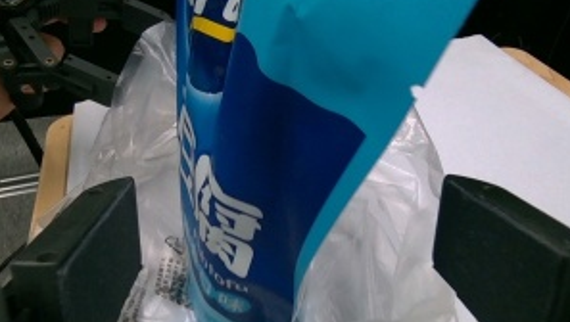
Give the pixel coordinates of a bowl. I can't answer that: there isn't a bowl in the photo.
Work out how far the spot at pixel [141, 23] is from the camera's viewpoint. ~304 millimetres
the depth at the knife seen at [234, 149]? The camera can't see the knife from here.
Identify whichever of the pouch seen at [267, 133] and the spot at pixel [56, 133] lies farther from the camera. The spot at pixel [56, 133]
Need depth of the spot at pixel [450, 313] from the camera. ~187 millimetres
